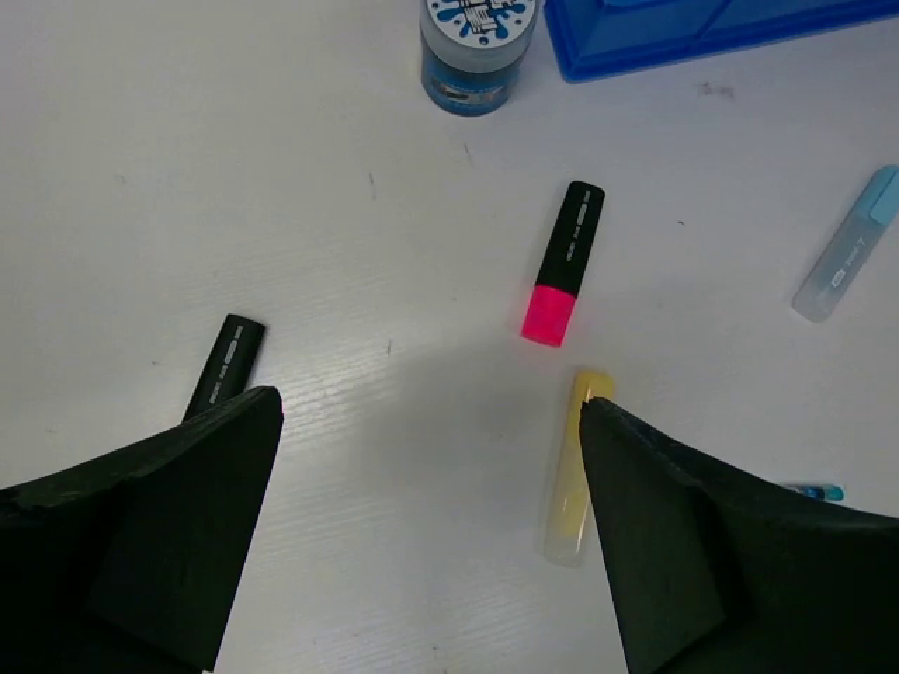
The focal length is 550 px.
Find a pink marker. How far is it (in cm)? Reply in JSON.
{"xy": [563, 267], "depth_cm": 33.7}
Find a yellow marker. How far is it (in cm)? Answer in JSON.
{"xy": [569, 509], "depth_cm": 33.2}
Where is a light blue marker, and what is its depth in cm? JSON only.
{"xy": [875, 209], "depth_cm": 35.5}
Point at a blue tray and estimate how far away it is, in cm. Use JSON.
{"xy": [604, 38], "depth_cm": 32.0}
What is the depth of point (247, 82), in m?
0.346
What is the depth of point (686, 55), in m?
0.361
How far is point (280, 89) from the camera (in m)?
0.347
